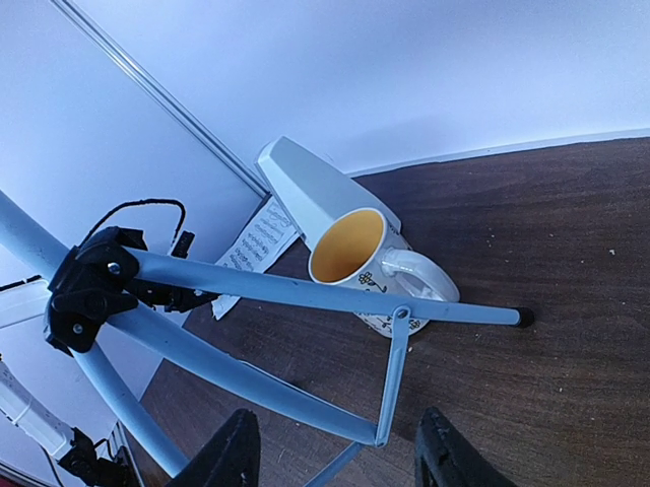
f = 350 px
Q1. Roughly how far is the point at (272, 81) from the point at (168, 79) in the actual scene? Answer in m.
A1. 0.331

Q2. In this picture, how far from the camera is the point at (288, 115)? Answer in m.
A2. 0.624

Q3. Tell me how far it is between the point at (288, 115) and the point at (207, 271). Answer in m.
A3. 0.536

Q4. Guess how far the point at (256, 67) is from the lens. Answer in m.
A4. 0.551

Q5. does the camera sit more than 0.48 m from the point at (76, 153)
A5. yep

